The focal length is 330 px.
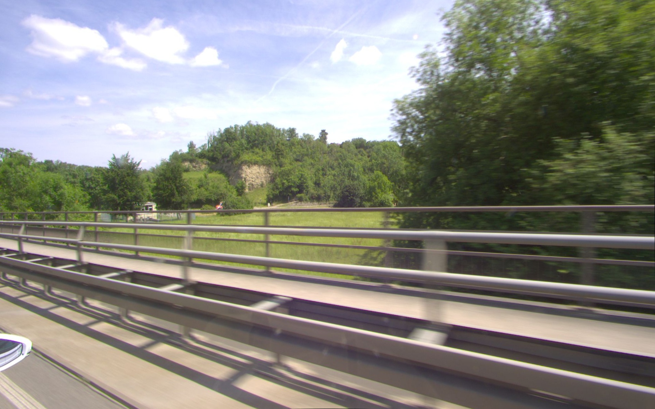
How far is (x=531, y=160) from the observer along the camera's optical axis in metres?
9.75

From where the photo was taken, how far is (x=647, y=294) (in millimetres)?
6582

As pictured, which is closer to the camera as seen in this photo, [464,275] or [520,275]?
[520,275]

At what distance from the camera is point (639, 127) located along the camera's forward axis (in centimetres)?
766

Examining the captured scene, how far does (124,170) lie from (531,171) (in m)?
70.3

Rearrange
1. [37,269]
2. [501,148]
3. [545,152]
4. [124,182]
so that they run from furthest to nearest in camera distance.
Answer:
[124,182], [501,148], [545,152], [37,269]

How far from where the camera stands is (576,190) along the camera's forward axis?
22.9 feet

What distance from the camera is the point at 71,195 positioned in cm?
2571

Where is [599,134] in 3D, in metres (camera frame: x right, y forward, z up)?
(7.01, 8.63, 1.90)

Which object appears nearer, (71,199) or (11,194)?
(71,199)

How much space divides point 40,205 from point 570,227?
1332 inches

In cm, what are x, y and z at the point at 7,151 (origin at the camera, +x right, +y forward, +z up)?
(-3088, 3227, 546)

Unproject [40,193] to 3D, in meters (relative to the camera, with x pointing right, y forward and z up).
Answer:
(-21.16, 24.68, 1.25)

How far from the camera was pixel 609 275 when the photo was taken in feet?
12.3

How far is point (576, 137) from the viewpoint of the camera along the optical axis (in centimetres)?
866

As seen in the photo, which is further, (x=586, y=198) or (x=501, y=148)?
(x=501, y=148)

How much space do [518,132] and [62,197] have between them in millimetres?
29306

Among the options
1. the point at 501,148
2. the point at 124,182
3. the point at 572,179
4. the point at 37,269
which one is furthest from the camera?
the point at 124,182

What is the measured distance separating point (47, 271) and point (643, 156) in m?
10.8

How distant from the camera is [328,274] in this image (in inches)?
980

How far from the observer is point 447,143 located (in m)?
12.7

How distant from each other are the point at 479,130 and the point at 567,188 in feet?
14.5

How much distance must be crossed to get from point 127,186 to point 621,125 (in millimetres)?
74043
